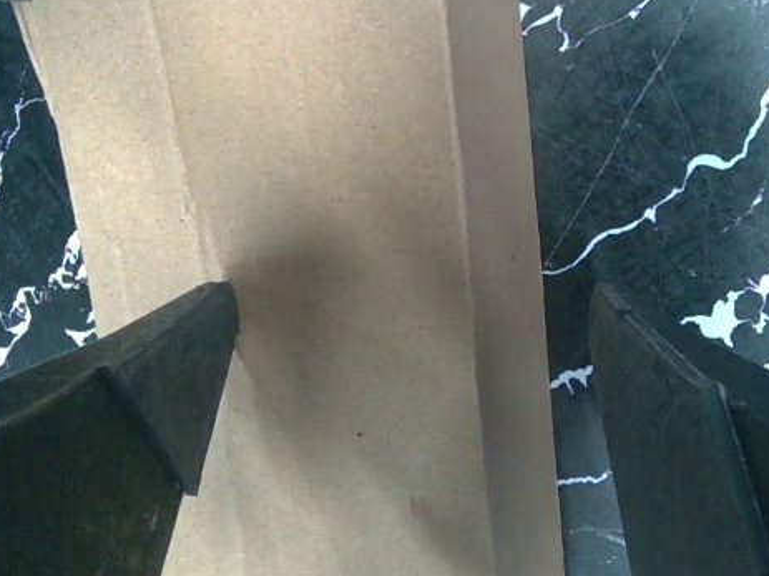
jaw tip to the cardboard at (271, 15) distance - 6.1 centimetres
